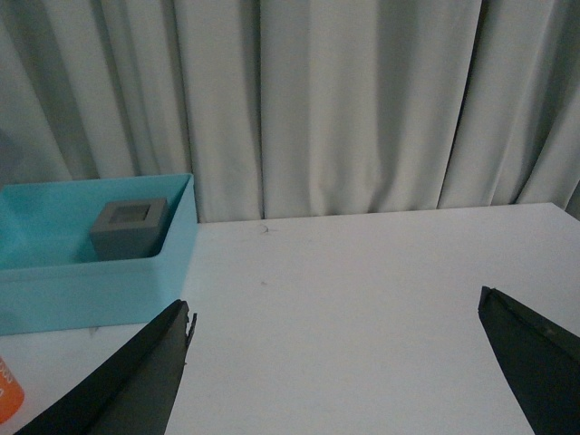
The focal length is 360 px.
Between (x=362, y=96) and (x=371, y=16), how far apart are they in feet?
0.354

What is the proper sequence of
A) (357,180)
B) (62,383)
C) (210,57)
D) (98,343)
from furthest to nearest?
(357,180) → (210,57) → (98,343) → (62,383)

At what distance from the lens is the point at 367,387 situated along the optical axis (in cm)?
37.1

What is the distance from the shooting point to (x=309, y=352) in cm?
41.2

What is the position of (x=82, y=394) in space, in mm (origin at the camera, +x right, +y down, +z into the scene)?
(-39, 32, 66)

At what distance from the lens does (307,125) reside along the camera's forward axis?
0.560 metres

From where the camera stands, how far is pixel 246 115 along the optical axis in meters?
0.563

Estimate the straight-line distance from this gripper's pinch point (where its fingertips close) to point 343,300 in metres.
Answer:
0.396

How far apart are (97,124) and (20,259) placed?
253mm

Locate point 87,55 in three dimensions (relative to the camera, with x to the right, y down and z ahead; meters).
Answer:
(-0.280, -0.230, 0.494)

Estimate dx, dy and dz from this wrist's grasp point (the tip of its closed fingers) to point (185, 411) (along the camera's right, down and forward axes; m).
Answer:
(-0.111, 0.165, 0.252)

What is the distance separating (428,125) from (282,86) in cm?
24.1

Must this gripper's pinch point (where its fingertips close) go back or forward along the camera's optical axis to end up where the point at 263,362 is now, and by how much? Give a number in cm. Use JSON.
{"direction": "forward", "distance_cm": 30.0}

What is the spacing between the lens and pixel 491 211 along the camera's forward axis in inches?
26.46

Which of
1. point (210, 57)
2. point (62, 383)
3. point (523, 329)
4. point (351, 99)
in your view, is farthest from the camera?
point (351, 99)

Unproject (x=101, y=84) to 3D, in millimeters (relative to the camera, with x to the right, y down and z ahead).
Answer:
(-274, -199, 519)

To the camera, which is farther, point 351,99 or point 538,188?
point 538,188

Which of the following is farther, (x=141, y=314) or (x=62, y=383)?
(x=141, y=314)

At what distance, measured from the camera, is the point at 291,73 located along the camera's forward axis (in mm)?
514

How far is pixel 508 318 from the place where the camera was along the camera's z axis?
8.8 cm

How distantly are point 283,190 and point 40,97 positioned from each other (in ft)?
1.302

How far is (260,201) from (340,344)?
0.318m

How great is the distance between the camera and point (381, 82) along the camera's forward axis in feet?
1.793

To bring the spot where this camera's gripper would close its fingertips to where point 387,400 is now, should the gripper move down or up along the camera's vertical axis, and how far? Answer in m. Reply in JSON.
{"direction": "down", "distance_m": 0.156}

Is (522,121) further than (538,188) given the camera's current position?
No

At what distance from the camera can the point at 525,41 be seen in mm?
503

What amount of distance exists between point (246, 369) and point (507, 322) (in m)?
0.350
